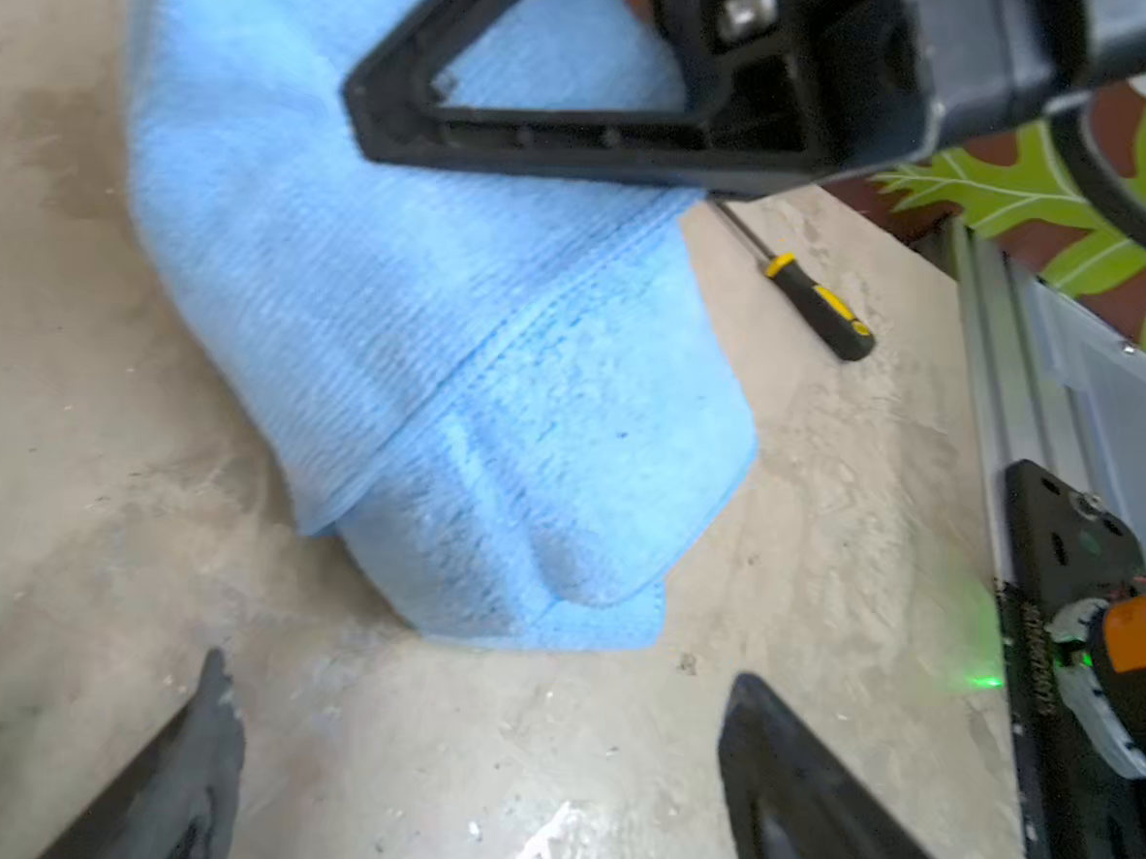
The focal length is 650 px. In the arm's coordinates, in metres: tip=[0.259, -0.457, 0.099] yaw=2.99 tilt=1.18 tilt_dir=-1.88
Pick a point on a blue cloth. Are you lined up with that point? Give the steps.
Blue cloth: at (455, 335)
Going straight down, the gripper lands at: (371, 793)
Offset right in the picture ~ -0.012 m (as if seen from straight overhead; perspective puts the point's pixel right of the landing spot)
Offset up in the picture ~ 0.053 m
Picture right, in the arm's axes = (cos(yaw), sin(yaw)) = (cos(2.99), sin(2.99)) = (-0.989, 0.151)
Picture up, in the arm's axes = (-sin(yaw), cos(yaw)) = (-0.151, -0.989)
Move = offset right * picture right + offset up * picture up = -0.012 * (-0.989, 0.151) + 0.053 * (-0.151, -0.989) = (0.004, -0.054) m
Goal = tip + move = (0.259, -0.457) + (0.004, -0.054) = (0.263, -0.511) m
Distance to move = sqrt(0.004**2 + (-0.054)**2) = 0.054 m
Lined up (within 0.02 m)? 0.054 >= 0.02, so no
